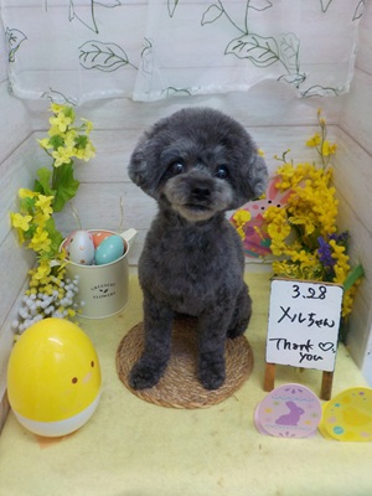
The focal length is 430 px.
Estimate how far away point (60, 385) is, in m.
0.52
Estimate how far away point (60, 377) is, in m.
0.52
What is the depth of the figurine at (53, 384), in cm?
58.1
